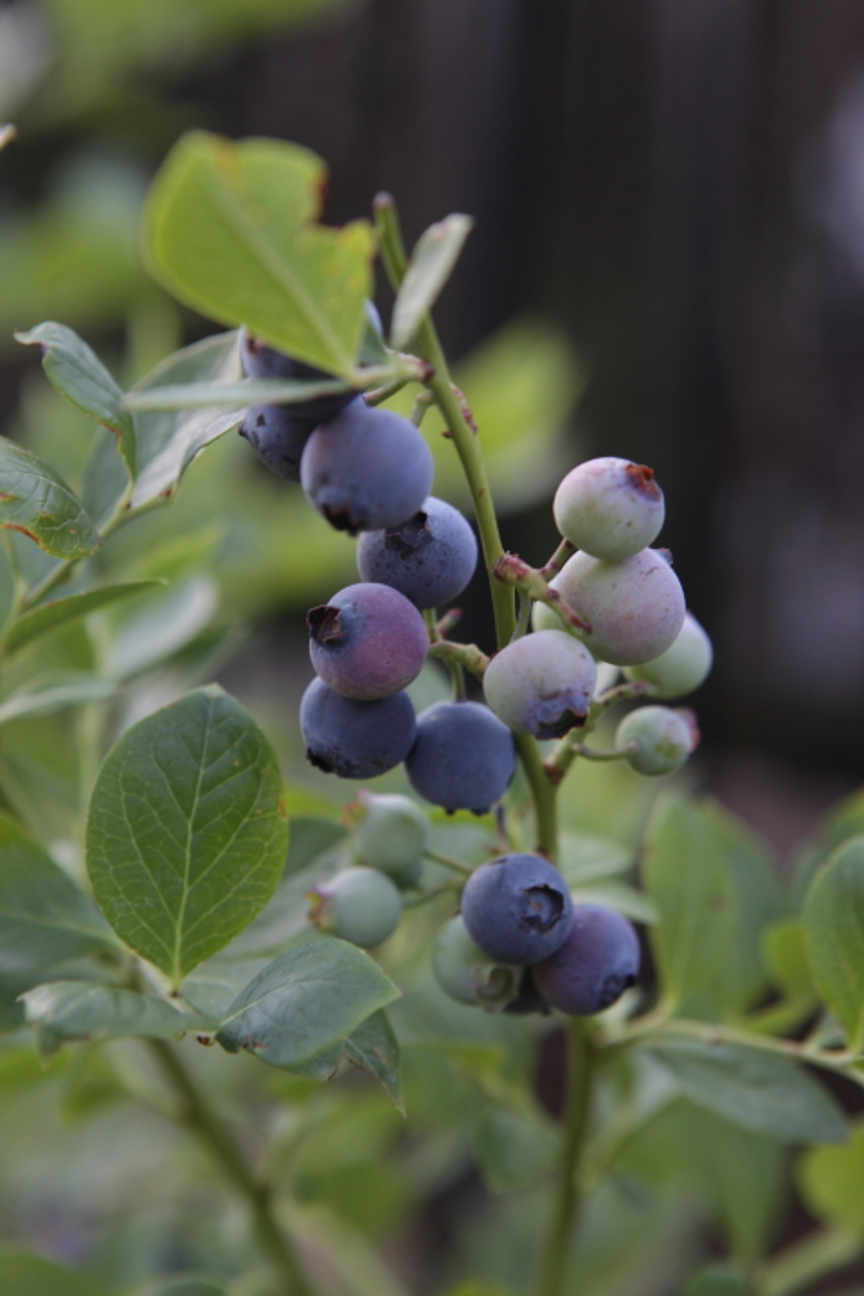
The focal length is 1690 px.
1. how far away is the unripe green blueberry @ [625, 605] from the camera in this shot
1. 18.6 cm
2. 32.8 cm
1
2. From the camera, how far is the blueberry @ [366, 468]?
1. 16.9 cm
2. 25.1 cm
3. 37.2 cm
1
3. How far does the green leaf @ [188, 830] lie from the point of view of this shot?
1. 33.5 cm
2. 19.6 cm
2
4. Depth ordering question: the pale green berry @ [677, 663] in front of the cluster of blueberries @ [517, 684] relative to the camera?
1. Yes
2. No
2
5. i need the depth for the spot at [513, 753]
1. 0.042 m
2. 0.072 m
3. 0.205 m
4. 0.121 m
3
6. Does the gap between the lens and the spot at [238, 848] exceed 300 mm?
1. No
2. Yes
1
